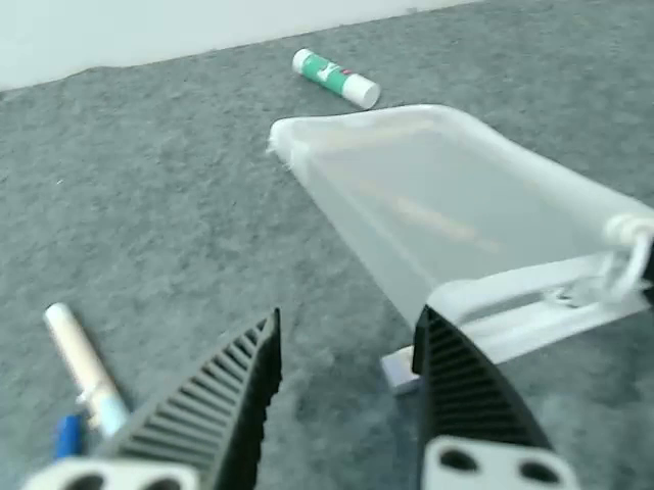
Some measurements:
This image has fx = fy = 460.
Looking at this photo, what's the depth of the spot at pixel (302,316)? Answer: 23.1 cm.
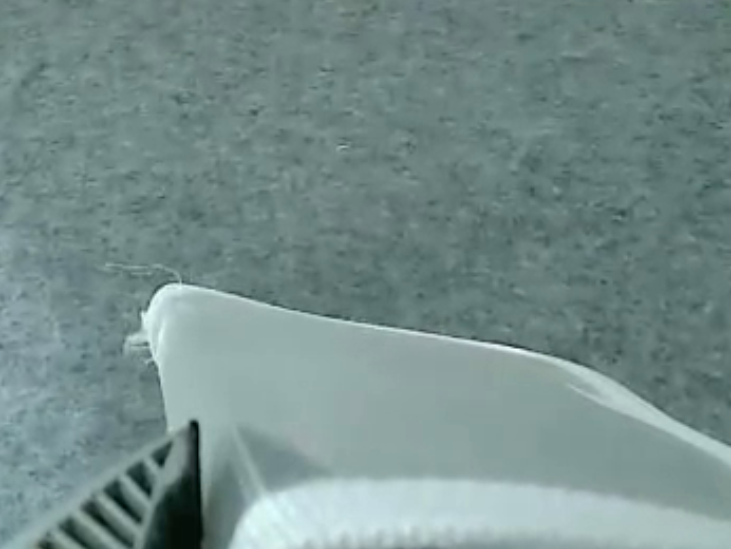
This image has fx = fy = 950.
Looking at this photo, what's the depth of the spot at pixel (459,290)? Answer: 36.4 cm.
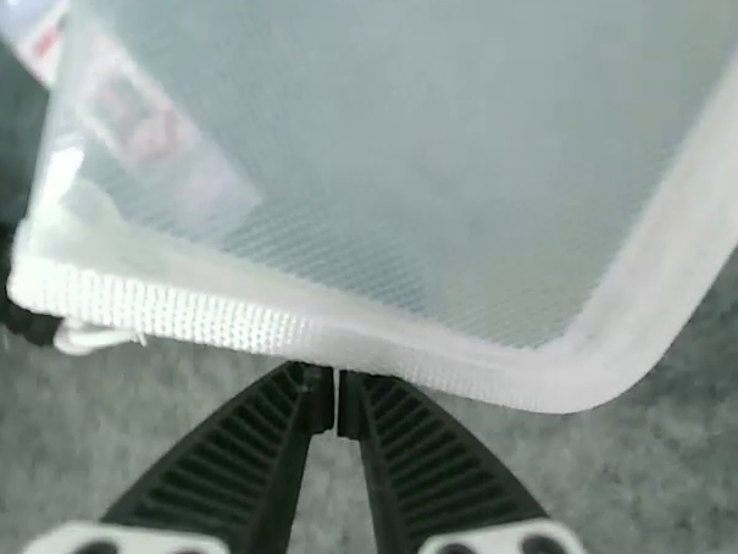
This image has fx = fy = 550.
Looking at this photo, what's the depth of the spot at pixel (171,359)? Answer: 14.0 cm.
